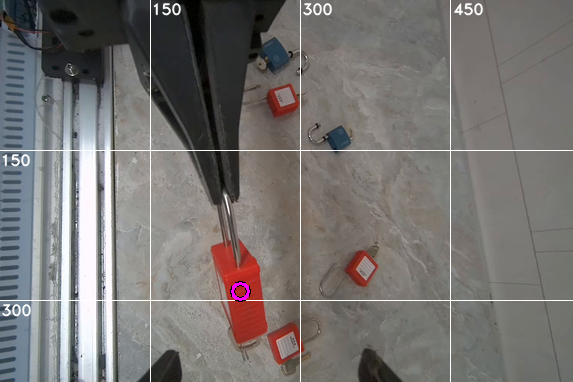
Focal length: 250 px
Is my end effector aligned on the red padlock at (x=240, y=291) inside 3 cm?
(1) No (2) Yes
(2)
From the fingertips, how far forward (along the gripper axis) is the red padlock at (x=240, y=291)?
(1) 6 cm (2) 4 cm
(2)
